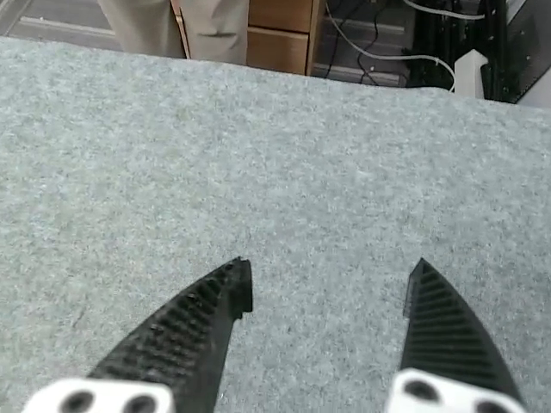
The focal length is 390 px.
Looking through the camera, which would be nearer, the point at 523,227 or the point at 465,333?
the point at 465,333

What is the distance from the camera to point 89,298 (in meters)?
0.323

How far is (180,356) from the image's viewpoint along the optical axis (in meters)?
0.089

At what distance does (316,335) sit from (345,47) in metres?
1.111

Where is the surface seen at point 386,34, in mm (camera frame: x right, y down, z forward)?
(367, -524, 1239)

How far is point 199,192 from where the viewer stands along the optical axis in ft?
1.153

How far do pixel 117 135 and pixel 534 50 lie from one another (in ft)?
3.159

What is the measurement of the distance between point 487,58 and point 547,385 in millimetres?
955

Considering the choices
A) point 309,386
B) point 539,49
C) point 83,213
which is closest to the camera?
point 309,386

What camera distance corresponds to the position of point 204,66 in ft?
1.318

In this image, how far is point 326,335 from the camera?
0.998 ft

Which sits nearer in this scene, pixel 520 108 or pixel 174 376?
pixel 174 376

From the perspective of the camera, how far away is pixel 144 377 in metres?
0.082

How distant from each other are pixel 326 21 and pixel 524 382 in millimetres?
1216

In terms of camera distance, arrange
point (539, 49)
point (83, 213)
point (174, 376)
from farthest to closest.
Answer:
point (539, 49), point (83, 213), point (174, 376)

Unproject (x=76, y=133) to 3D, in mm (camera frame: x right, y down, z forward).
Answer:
(-187, -65, 378)

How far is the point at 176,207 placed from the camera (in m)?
0.347

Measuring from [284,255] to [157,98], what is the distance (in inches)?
7.97

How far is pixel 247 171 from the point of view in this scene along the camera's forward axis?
0.357m

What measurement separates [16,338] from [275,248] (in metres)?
0.221

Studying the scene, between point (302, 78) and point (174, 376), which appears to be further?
point (302, 78)

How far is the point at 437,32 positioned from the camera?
3.796 ft

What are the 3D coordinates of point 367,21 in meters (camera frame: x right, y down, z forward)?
(0.310, -0.575, 1.261)
